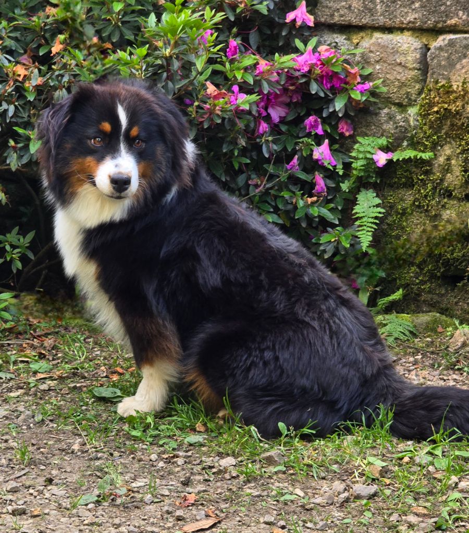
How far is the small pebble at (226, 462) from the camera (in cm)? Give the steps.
Opposite edges: (218, 464), (236, 460)
Real span ≈ 8.8 cm
Span in the image = √((236 - 218)² + (464 - 460)²) = 18 px
Focal length ≈ 640 px
Distance = focal length × real span / span in the image = 640 × 8.8 / 18 = 312.9 cm
